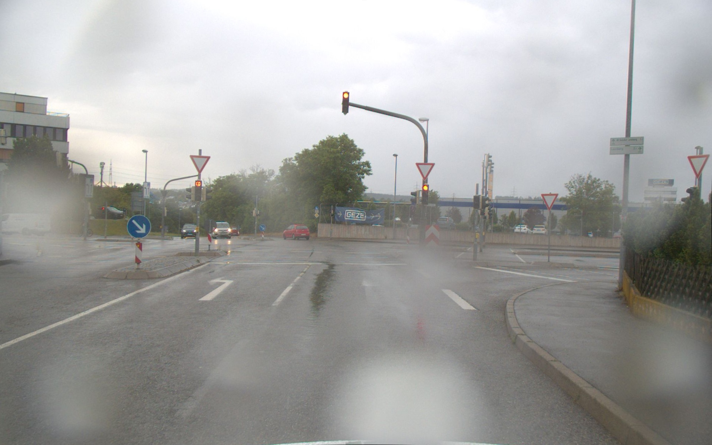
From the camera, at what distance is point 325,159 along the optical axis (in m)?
67.5

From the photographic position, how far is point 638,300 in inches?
370

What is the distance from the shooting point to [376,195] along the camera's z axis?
22.3 metres

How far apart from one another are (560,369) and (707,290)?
318 cm

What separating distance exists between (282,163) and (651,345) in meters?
72.9

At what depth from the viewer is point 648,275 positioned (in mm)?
9266

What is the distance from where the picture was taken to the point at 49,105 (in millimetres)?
79346

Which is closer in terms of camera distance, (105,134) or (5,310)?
(5,310)

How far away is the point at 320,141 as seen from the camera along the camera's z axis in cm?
6831

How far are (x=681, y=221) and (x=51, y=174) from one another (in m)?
76.1

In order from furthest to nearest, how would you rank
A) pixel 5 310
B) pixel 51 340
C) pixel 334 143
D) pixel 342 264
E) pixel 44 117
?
1. pixel 44 117
2. pixel 334 143
3. pixel 342 264
4. pixel 5 310
5. pixel 51 340

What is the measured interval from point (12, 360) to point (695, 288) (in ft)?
28.5

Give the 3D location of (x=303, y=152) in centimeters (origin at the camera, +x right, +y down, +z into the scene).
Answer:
(-770, -835, 7943)

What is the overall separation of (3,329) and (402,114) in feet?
63.4

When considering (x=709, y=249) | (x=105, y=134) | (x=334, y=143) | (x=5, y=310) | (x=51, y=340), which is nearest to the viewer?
(x=51, y=340)

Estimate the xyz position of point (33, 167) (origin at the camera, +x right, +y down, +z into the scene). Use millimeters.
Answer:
(-38849, -5817, 70763)

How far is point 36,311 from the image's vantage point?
9.80 metres

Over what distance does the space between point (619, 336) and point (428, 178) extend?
1803 cm

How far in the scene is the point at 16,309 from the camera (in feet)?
32.7

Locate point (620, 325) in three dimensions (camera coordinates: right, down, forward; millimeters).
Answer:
(3737, 1464, 8650)

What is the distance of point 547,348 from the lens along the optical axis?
684 centimetres

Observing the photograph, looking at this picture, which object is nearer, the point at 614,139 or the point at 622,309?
the point at 622,309

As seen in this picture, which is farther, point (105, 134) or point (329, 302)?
point (105, 134)
